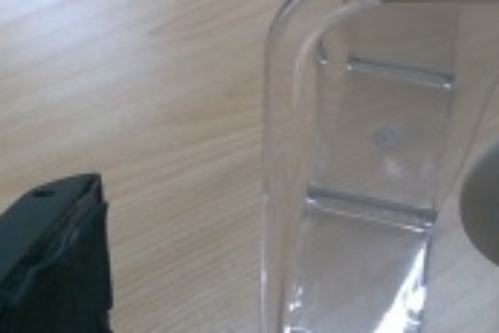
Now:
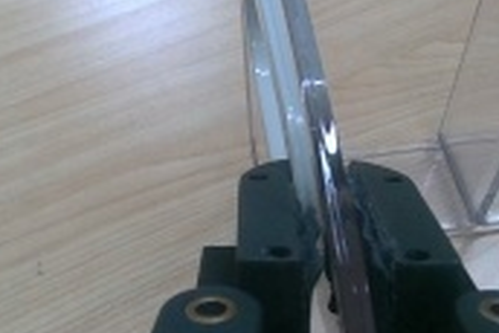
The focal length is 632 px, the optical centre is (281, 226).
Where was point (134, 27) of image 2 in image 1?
[10, 39]
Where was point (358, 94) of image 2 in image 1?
[256, 101]
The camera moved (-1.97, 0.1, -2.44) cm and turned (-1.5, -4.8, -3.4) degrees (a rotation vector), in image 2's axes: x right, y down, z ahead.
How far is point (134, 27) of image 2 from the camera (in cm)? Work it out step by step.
In image 1: (10, 39)
Lens distortion: small
Without the rotation = (10, 39) rotated by (1.5, 4.8, 3.4) degrees = (80, 13)
Shift in x = 80 - 134 = -54 px
Pixels from centre = 80 - 281 = -201 px
Depth = (focal length * move right - pixels from centre * move ahead) / shift = (632 * (-1.97) - (-201) * (-2.44)) / (-54) = (-1245.04 - 490.44) / (-54) = -1735.48 / (-54) = 32.1 cm
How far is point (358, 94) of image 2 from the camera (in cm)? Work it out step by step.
In image 1: (256, 101)
Lens distortion: small
Without the rotation = (256, 101) rotated by (1.5, 4.8, 3.4) degrees = (317, 84)
Shift in x = 317 - 358 = -41 px
Pixels from centre = 317 - 281 = 36 px
Depth = (focal length * move right - pixels from centre * move ahead) / shift = (632 * (-1.97) - 36 * (-2.44)) / (-41) = (-1245.04 - (-87.84)) / (-41) = -1157.2 / (-41) = 28.2 cm
